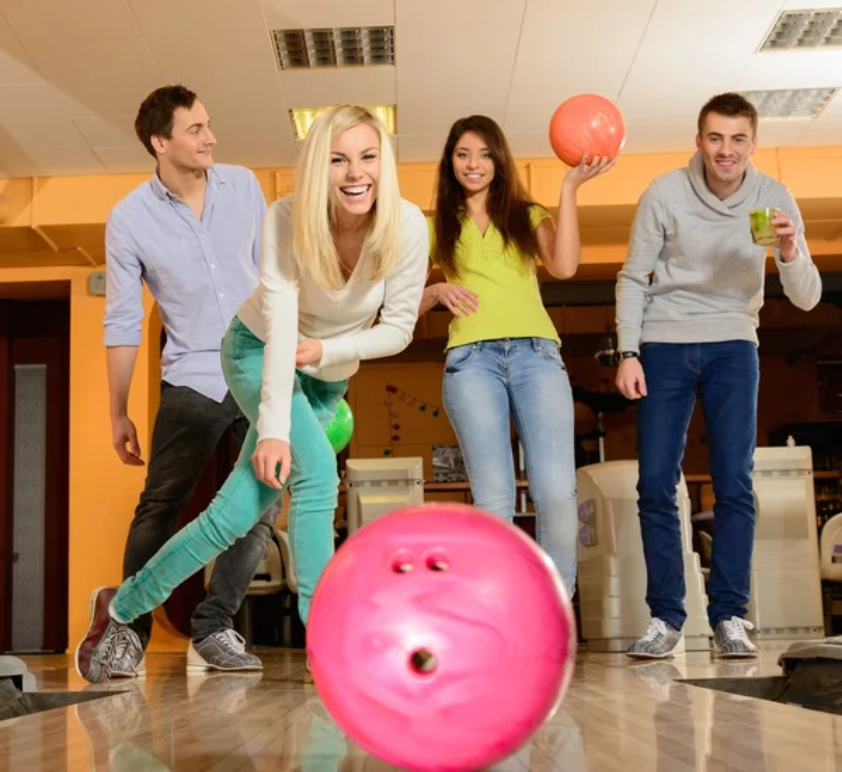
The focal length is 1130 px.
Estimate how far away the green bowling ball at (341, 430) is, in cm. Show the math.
Endpoints: (343, 398), (336, 454)
Actual size ≈ 22.1 cm
Apparent size = √((343 − 336)² + (454 − 398)²) = 56 px
Depth = focal length × actual size ÷ apparent size = 1130 × 22.1 ÷ 56 = 445.9 cm
